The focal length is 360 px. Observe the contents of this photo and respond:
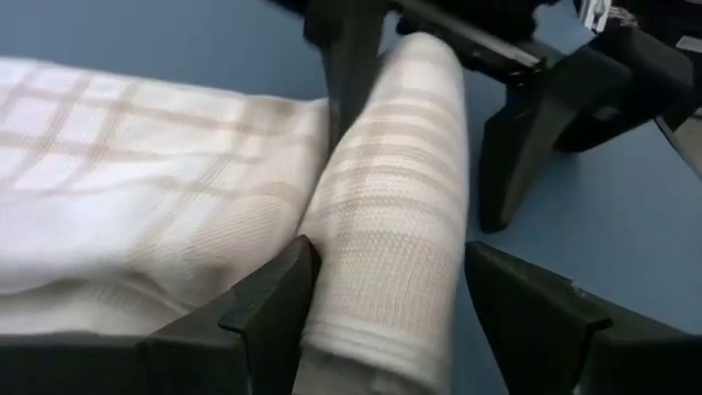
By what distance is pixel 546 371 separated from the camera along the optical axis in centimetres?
6.8

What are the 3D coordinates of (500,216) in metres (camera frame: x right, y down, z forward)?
(0.053, 0.006, 0.129)

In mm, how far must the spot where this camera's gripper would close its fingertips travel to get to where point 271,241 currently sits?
38

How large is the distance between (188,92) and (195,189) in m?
0.059

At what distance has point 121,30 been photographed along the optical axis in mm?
187

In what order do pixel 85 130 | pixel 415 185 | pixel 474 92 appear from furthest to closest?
1. pixel 474 92
2. pixel 85 130
3. pixel 415 185

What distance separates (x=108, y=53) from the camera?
17.4cm

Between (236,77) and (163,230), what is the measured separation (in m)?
0.096

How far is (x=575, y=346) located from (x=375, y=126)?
0.265ft

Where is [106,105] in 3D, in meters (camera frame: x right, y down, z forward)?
(-0.106, -0.041, 0.151)

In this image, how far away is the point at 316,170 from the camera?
5.32 inches

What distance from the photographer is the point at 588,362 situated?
5.8cm

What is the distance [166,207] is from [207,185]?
0.053ft

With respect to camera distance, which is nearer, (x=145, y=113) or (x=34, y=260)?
(x=34, y=260)

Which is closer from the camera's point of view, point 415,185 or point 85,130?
point 415,185

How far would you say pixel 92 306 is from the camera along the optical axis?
110 mm

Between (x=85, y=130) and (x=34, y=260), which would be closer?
(x=34, y=260)

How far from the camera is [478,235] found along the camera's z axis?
0.141 meters

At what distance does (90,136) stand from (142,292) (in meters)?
0.074

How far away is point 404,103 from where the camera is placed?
119 millimetres

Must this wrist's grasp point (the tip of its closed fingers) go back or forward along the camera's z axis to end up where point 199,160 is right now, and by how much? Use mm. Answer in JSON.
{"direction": "forward", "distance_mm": 30}

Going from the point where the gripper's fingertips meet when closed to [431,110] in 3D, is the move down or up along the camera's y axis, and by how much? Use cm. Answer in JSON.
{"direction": "up", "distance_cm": 4.9}

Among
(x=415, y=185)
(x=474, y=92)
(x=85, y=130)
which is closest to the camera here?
(x=415, y=185)

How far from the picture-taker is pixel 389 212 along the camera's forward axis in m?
0.099

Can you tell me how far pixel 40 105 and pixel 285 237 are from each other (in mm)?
121

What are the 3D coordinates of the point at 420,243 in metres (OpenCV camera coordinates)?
(0.018, 0.011, 0.094)

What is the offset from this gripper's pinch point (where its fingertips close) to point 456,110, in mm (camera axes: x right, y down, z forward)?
(26, -51, 15)
